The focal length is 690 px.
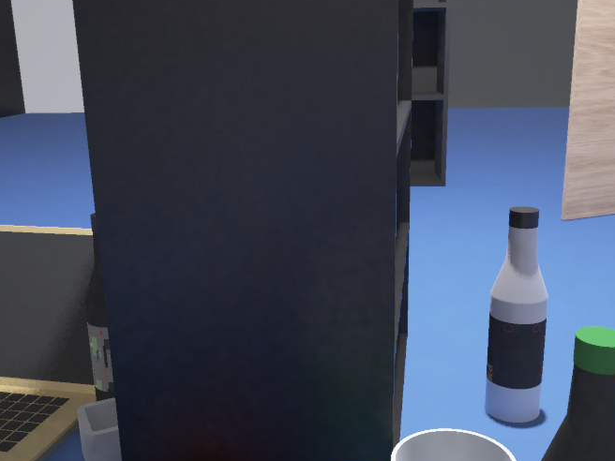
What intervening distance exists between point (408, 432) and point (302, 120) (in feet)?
1.342

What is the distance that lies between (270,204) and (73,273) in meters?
0.478

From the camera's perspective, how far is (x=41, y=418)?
2.489 ft

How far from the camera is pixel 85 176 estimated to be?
235.6 cm

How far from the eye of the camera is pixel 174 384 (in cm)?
53.2

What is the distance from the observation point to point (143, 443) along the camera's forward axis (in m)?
0.550

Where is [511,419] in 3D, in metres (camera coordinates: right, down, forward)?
(0.222, 0.206, 0.745)

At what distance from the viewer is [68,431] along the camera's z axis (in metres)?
0.740

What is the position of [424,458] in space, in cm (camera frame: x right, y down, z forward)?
(9.0, 17.6, 52.8)

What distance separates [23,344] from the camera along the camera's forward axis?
0.854 metres

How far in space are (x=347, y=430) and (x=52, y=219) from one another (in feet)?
4.614

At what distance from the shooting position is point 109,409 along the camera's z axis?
0.724m

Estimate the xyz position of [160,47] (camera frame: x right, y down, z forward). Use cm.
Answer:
(-9.8, -12.2, 46.9)

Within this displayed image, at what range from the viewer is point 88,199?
198.6 cm

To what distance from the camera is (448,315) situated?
3.463ft
